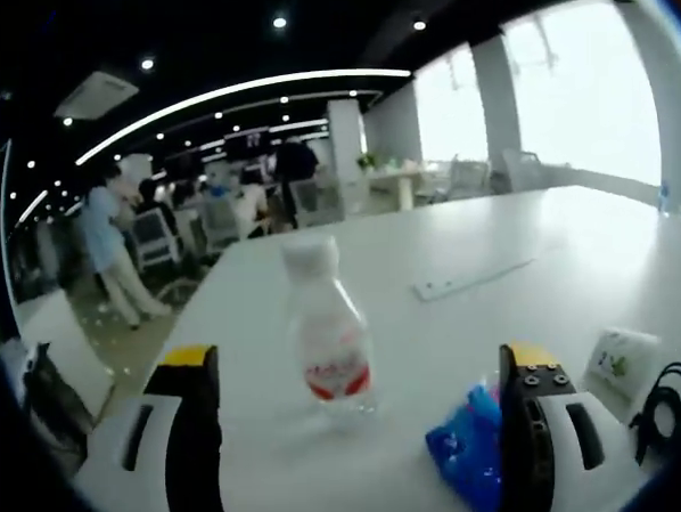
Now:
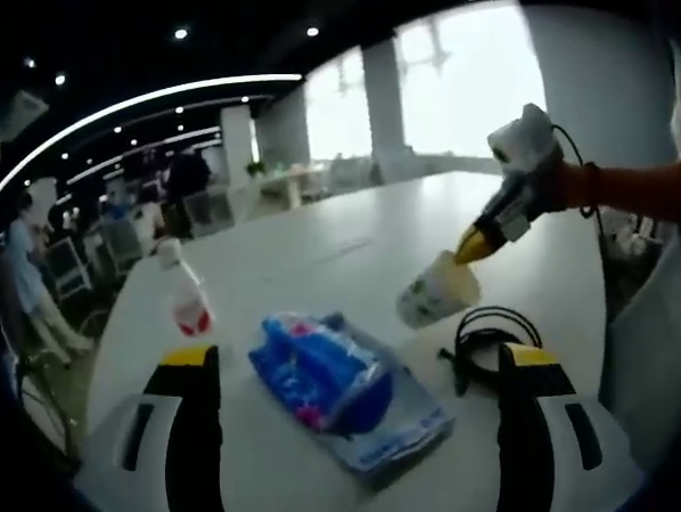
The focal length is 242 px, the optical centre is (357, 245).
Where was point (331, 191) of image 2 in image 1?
[447, 193]
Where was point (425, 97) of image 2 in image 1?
[540, 102]
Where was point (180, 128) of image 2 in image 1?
[285, 118]
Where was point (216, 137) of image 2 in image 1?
[324, 129]
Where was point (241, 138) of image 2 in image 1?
[350, 132]
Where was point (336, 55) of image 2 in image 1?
[444, 52]
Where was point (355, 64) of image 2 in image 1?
[466, 62]
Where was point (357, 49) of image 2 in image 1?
[465, 46]
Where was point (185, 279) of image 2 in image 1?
[335, 315]
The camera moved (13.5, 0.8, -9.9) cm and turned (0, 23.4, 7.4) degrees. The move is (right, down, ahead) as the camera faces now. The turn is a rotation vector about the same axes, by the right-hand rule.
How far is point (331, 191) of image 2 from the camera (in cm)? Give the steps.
Match in image 1: (447, 193)
Lens distortion: small
With the camera's turn undone = (447, 193) rotated by (0, -23.4, -7.4) degrees = (338, 192)
Shift in x = 338 − 331 = 7 px, too small to triangulate
Estimated depth ≈ 266.2 cm
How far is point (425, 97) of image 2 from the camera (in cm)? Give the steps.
Match in image 1: (540, 102)
Lens distortion: too large to triangulate
Estimated depth ≈ 231.5 cm
